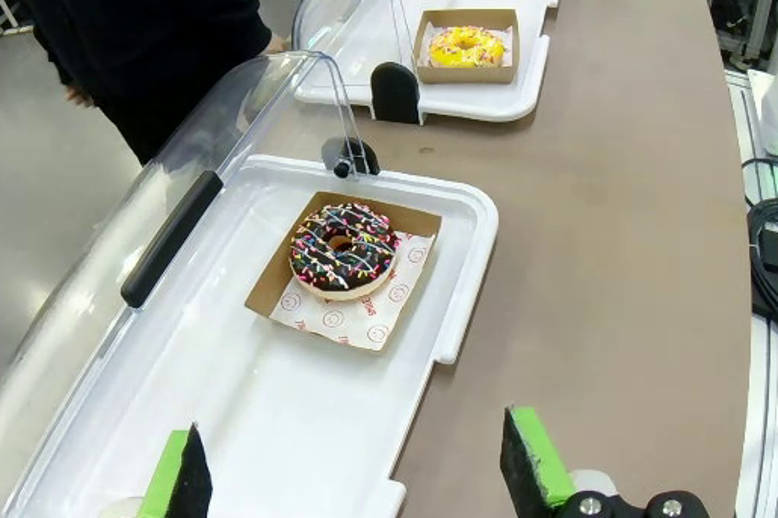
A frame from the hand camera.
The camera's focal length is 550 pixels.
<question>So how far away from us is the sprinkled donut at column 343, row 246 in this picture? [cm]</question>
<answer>Roughly 47 cm from the viewpoint.</answer>
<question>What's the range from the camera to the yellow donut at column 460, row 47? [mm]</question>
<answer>The yellow donut at column 460, row 47 sits about 639 mm away.</answer>
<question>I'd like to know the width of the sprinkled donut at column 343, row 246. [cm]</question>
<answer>Something like 9 cm.</answer>
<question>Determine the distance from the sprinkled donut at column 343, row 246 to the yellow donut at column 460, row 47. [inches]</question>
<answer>I get 13 in.</answer>
